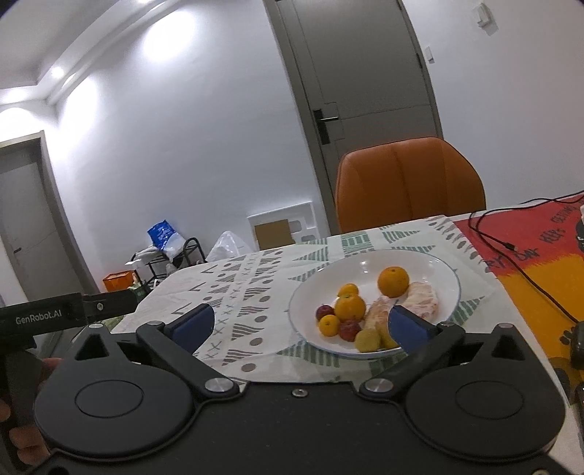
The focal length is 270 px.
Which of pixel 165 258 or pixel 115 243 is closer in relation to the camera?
pixel 165 258

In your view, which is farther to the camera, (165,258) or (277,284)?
(165,258)

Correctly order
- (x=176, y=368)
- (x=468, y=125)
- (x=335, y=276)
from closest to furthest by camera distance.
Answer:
(x=176, y=368), (x=335, y=276), (x=468, y=125)

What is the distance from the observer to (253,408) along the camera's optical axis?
0.05m

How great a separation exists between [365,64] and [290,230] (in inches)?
48.77

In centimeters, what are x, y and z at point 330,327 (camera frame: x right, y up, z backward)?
(3.4, -9.7, -29.6)

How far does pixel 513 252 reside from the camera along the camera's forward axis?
343mm

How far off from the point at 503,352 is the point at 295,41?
190.5cm

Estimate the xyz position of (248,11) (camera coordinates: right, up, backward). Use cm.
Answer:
(-36.0, 159.2, -135.7)

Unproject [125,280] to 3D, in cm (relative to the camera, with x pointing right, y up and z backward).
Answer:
(-160.6, -36.3, -211.6)

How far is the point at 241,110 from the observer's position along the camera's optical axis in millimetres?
1644

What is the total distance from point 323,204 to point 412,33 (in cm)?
135.9

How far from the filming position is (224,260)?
25.77 inches

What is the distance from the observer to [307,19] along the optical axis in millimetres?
1352

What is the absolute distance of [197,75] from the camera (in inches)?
61.65

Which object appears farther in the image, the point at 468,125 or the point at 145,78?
the point at 145,78

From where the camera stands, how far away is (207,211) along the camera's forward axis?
1948mm

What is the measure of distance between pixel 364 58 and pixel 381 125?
465mm

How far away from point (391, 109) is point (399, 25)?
24.94 inches

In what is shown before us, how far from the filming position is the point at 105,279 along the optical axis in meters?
2.19

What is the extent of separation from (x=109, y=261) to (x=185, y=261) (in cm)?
107.6

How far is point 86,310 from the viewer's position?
14.1 cm

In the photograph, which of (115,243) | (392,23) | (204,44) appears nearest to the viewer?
(392,23)
